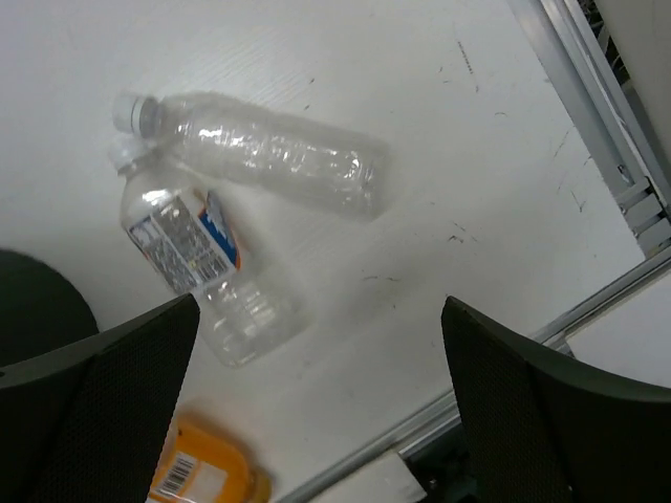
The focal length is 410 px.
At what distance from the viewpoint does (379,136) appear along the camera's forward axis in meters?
0.356

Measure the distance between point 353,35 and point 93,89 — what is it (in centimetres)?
21.9

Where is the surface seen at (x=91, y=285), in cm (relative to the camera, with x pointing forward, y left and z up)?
(36.7, 22.0, -2.5)

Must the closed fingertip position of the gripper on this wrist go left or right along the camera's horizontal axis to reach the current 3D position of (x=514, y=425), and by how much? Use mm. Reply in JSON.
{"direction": "right", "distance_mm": 46}

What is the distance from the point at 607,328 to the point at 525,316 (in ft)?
0.281

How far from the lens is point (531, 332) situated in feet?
1.321

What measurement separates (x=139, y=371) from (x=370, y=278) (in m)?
0.287

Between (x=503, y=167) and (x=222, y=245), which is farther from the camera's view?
(x=503, y=167)

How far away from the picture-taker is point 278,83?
34.3 cm

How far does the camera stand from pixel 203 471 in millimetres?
349

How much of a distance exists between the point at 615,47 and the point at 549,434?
0.420 metres

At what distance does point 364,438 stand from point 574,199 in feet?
1.010

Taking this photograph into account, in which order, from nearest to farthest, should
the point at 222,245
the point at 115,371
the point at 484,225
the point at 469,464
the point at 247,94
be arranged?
1. the point at 115,371
2. the point at 222,245
3. the point at 247,94
4. the point at 484,225
5. the point at 469,464

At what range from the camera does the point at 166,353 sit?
12.3cm

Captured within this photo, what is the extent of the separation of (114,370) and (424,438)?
0.387 m

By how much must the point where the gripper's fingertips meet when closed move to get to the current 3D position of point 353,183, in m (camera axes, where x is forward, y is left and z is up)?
(0.213, -0.022, 0.082)

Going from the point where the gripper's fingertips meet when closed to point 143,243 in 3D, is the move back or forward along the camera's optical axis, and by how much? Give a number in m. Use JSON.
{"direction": "forward", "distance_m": 0.157}

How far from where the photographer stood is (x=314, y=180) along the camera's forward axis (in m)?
0.360

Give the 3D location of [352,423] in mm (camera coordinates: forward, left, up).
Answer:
(411, -17, -167)

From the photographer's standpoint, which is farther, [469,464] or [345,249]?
[469,464]

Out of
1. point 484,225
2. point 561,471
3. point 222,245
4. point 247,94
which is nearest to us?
point 561,471

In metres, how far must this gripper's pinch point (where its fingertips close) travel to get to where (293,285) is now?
0.231

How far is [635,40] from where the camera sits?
1.182 ft

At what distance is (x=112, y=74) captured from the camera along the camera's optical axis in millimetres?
333

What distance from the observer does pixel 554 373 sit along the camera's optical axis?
0.080 metres

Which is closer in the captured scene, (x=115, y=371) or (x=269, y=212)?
(x=115, y=371)

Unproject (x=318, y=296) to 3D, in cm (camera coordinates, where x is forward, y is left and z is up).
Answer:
(38.1, 1.6, -3.5)
